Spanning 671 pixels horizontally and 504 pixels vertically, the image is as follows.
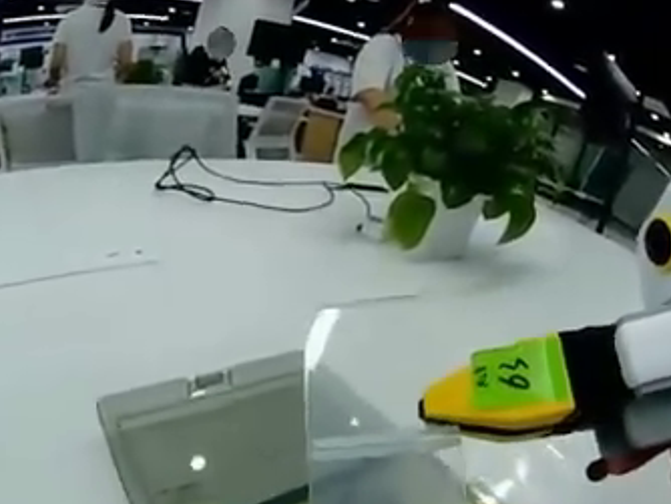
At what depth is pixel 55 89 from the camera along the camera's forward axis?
1.755m

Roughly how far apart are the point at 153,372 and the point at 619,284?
103.2 centimetres

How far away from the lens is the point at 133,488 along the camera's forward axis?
0.569ft

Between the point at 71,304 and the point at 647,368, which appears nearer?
the point at 647,368

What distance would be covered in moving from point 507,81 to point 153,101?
4986 millimetres

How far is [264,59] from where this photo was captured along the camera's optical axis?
3503mm

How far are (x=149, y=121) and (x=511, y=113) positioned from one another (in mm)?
892

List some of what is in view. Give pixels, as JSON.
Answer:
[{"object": "thin clear divider", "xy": [358, 384]}]

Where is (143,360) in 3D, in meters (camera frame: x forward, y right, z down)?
(0.313, -0.158, 0.082)

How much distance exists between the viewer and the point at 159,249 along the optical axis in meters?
0.514

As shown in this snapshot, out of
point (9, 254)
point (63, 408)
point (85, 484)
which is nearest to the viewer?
point (85, 484)

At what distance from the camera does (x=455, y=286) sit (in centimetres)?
59.2

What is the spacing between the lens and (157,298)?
40.6 centimetres

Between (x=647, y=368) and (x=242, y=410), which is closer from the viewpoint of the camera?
(x=647, y=368)

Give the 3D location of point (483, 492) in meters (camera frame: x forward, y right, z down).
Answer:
(0.198, 0.082, 0.132)

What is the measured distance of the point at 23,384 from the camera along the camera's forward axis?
0.250 metres

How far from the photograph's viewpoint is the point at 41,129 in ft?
4.573

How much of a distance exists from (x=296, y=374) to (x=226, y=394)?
0.189 feet
